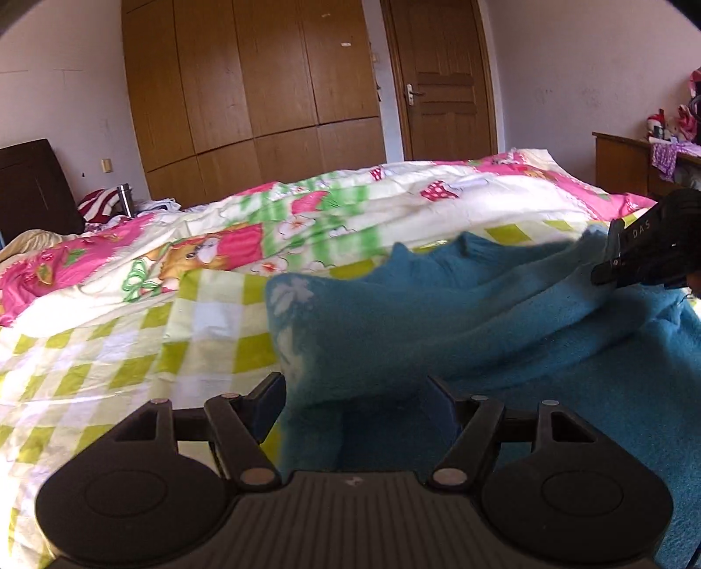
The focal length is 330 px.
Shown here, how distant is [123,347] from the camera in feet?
1.080

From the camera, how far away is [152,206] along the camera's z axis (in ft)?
4.497

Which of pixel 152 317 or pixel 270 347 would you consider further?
pixel 152 317

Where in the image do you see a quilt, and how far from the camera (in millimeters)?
(132,328), 360 millimeters

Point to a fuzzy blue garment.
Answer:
(482, 315)

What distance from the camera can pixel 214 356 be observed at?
0.946 ft

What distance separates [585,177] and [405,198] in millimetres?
1902

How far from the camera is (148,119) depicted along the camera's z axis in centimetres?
160.5

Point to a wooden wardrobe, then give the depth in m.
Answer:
(263, 88), 1.646 m

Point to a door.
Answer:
[438,79]

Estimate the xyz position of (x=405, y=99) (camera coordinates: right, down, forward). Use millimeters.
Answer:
(420, -1646, 2231)

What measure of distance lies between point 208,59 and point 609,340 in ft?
7.625

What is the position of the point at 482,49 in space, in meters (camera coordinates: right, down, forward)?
(1.117, -2.213, 2.018)

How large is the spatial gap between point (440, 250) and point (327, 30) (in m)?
1.999

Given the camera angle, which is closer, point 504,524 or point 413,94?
point 504,524

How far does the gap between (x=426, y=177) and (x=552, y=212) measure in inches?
14.68

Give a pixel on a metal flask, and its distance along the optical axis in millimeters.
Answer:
(126, 199), 1161 millimeters

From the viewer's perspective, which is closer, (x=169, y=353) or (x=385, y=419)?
(x=385, y=419)

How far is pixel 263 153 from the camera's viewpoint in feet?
6.123

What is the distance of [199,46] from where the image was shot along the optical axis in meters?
1.418

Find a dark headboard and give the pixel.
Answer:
(31,188)

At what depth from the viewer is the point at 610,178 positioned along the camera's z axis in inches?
40.17

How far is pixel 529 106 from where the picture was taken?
76.51 inches
